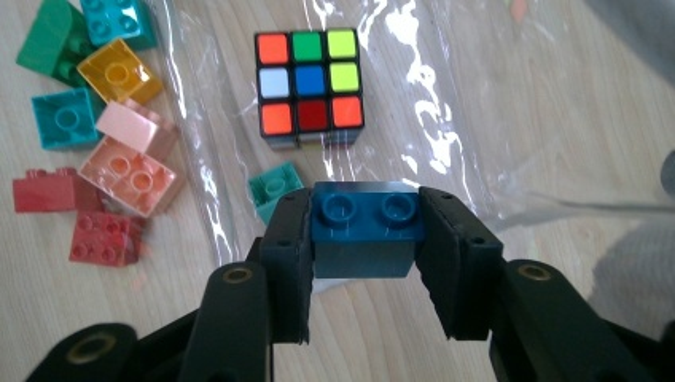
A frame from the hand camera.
Tell me the distance from the camera to the blue brick near (66, 112). Use a full sentence. The range from the camera to the blue brick near (66, 112) is 205 millimetres.
Find the true width of the blue brick near (66, 112). Use a full sentence. The breadth of the blue brick near (66, 112) is about 35 millimetres.
